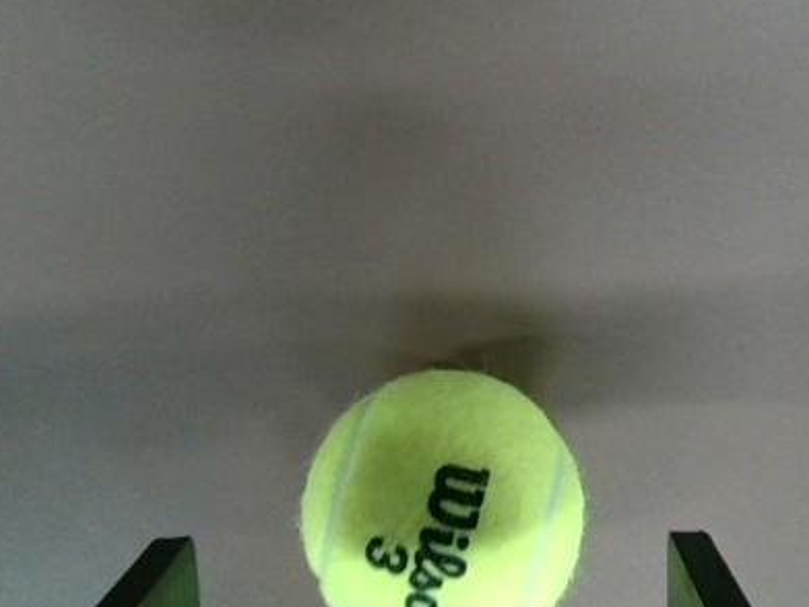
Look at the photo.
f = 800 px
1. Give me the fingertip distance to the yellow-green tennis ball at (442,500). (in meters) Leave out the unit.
0.01
